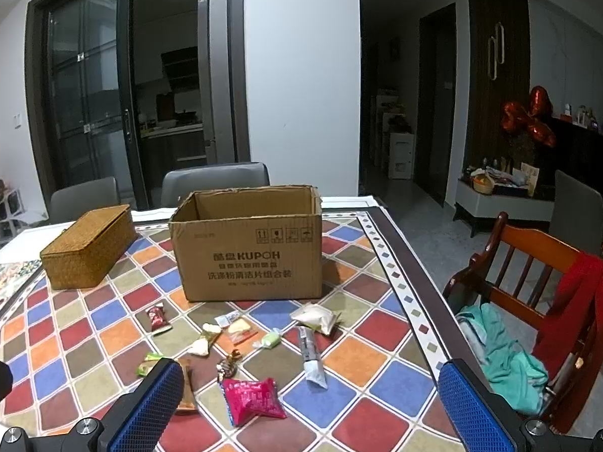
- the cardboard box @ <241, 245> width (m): 0.225
